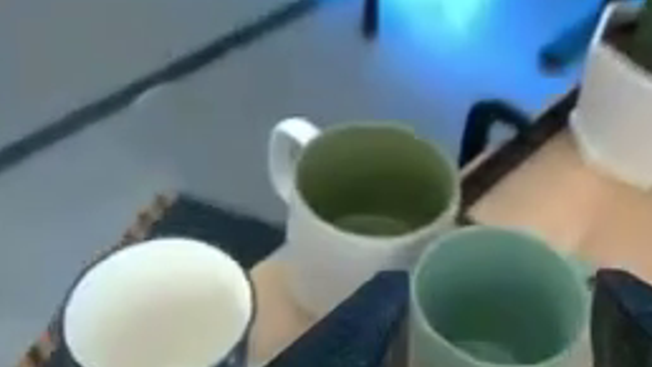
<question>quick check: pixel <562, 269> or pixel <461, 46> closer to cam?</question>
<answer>pixel <562, 269></answer>
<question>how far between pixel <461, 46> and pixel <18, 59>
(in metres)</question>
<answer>1.3 metres</answer>
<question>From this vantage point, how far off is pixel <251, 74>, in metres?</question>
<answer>2.4 metres</answer>
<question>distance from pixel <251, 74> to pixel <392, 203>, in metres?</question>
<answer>2.0 metres</answer>
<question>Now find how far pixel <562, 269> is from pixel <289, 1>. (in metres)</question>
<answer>2.4 metres</answer>
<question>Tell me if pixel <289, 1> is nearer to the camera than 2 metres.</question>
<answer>no</answer>
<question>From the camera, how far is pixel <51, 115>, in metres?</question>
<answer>2.3 metres</answer>
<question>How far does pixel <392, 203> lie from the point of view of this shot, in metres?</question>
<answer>0.5 metres</answer>
